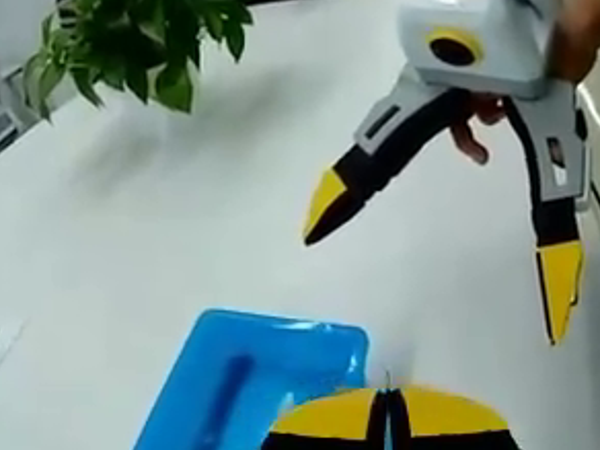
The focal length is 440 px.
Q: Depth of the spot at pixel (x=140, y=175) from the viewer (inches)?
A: 24.2
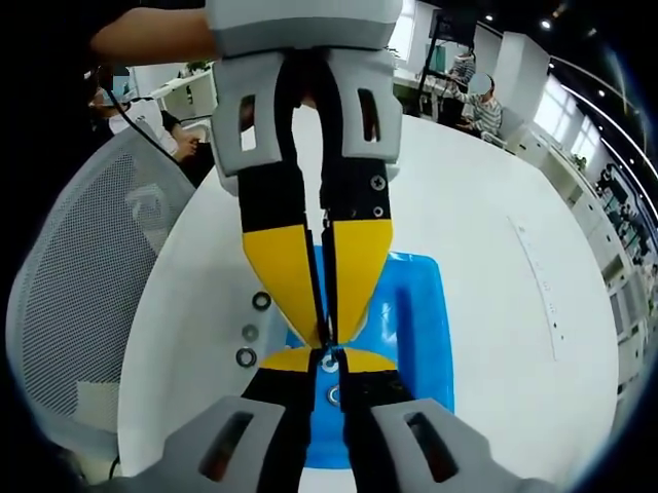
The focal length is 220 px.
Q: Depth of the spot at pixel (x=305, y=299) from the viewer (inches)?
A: 2.8
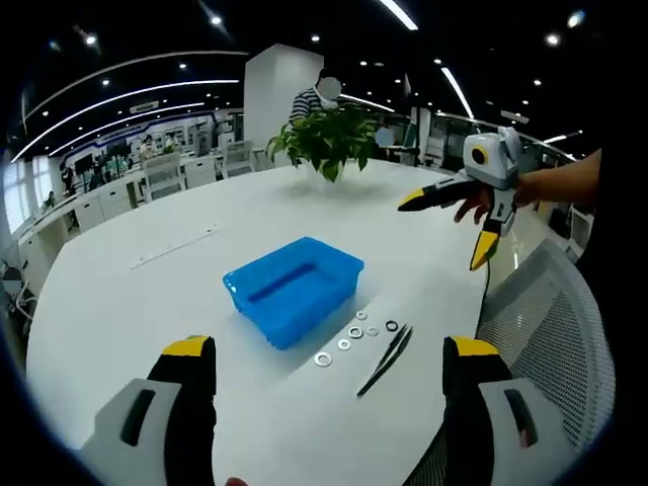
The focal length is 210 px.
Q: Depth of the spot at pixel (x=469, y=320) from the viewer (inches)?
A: 10.3
